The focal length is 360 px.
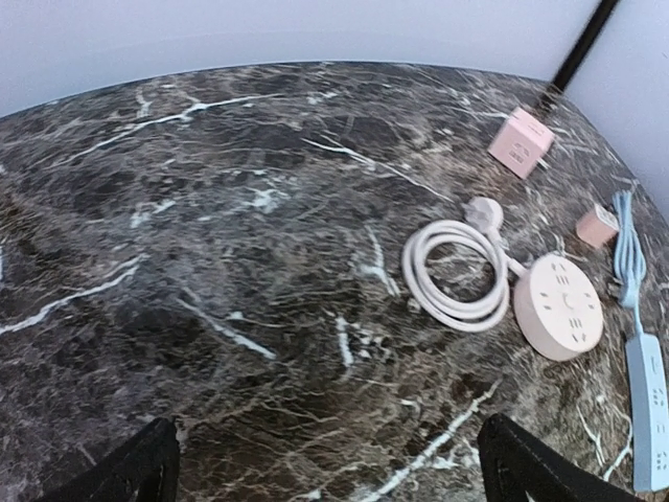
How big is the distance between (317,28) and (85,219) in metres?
0.396

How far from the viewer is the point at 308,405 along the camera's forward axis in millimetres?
232

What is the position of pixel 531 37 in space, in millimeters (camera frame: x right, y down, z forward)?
(419, -437, 556)

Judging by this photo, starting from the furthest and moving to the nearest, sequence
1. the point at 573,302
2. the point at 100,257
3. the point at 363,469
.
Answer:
the point at 573,302
the point at 100,257
the point at 363,469

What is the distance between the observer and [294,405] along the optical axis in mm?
231

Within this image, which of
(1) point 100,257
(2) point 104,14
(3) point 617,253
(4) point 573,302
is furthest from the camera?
(3) point 617,253

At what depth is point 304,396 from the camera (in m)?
0.235

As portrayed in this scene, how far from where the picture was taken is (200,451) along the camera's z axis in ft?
0.663

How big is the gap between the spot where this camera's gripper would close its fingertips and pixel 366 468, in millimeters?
155

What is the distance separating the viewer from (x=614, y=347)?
29.7 centimetres

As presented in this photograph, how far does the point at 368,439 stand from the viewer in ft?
0.739

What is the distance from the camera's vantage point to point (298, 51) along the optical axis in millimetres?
473

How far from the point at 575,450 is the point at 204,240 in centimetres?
37.9

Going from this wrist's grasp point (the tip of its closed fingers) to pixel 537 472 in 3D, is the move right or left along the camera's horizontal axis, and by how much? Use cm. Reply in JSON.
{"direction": "right", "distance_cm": 4.6}

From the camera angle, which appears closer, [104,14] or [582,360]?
[582,360]

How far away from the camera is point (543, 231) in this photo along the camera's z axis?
0.365 metres

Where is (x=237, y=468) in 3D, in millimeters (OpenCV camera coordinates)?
(-57, 141, 201)

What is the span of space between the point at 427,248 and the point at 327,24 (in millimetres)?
362

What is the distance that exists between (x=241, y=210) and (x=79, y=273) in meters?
0.153

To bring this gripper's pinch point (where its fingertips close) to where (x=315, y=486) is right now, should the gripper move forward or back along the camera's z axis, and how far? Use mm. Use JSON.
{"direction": "forward", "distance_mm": 110}

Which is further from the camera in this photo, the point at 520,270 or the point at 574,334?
the point at 520,270

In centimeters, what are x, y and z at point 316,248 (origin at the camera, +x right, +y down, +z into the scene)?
(-0.8, -0.3, 30.0)

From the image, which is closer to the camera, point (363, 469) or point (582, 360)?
point (363, 469)

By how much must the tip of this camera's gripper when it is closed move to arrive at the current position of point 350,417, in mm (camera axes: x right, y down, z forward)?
(15, 61, 139)

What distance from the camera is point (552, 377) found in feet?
0.885

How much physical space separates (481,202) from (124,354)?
33.6 cm

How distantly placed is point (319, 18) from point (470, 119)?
0.852ft
